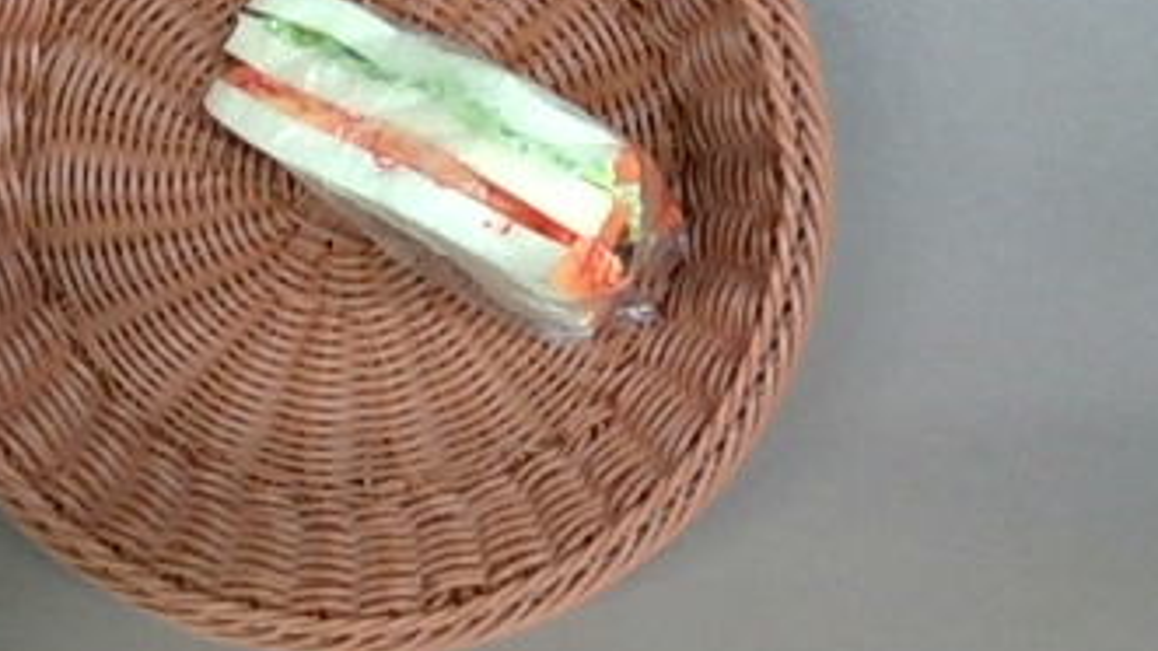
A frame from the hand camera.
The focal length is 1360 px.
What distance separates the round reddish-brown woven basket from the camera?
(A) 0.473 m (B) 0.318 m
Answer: A
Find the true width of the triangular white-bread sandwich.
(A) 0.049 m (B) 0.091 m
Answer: A
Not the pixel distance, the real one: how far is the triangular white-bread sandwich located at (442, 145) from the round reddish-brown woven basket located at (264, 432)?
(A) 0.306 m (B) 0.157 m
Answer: B
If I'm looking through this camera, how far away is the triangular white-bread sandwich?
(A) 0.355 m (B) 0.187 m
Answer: A
